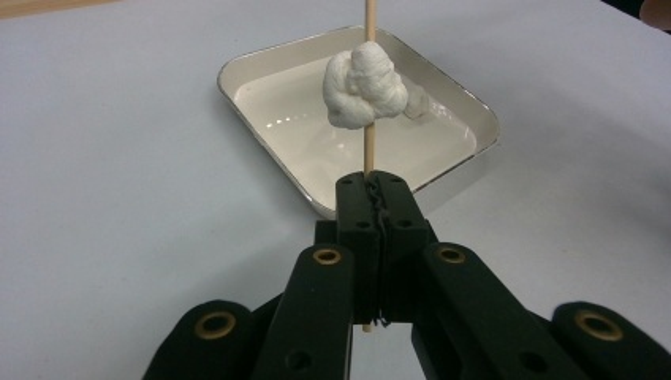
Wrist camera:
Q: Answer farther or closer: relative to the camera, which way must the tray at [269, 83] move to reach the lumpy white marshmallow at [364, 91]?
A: Closer.
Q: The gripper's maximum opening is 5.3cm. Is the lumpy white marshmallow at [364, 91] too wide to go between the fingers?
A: No.
